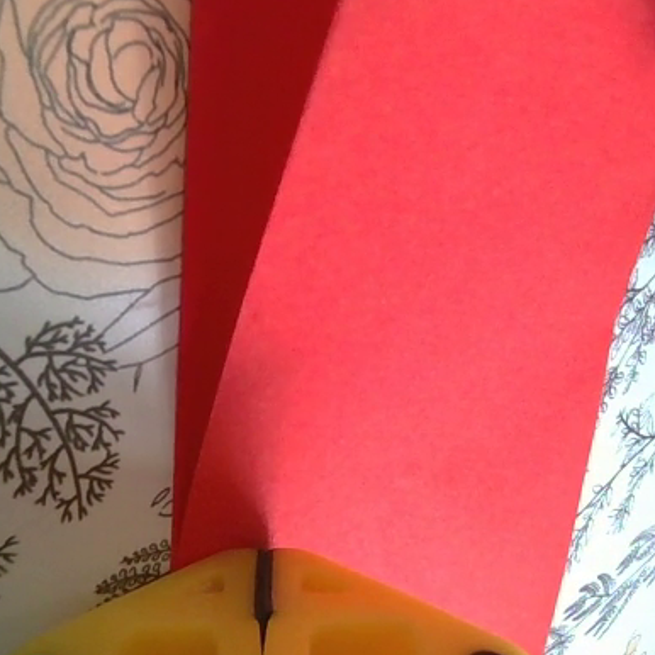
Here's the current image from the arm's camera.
How far must I translate sideways so my jaws align with the red paper at [501, 116]? A rough figure will do. Right 0.03 meters.
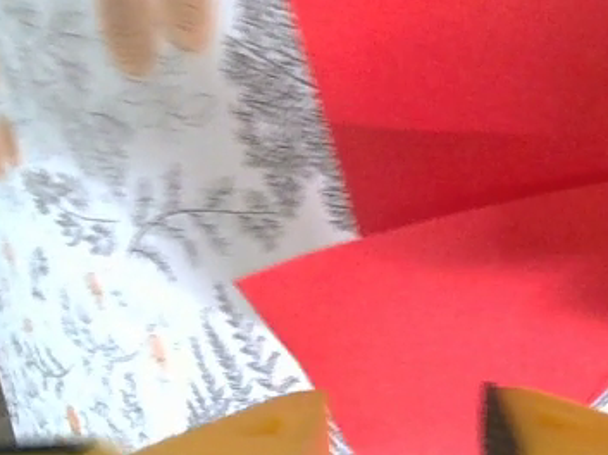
How far must I translate sideways so my jaws align with the sheet at [128, 126]? A rough figure will do. Left 0.10 meters.
